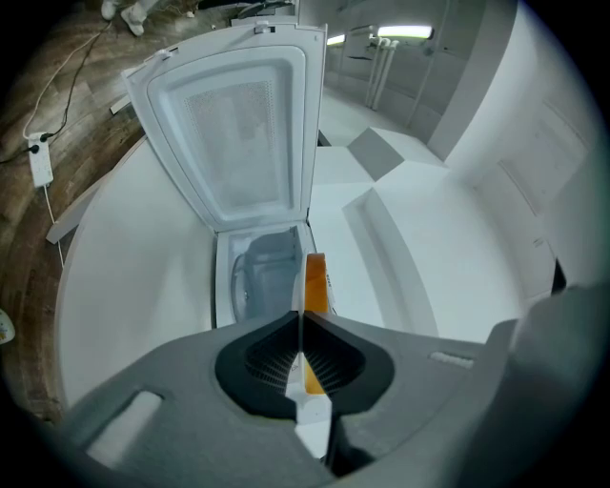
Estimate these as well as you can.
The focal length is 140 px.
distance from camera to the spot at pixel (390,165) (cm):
67.4
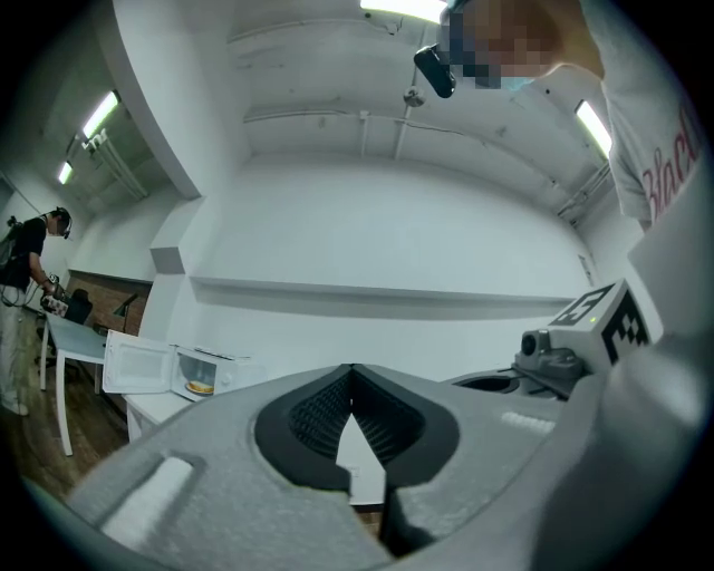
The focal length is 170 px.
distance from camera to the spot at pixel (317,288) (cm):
103.4
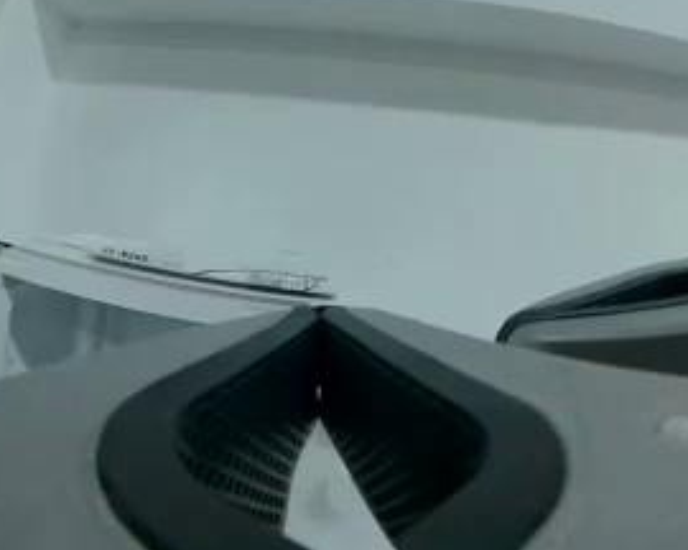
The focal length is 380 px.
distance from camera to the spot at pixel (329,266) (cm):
70.2
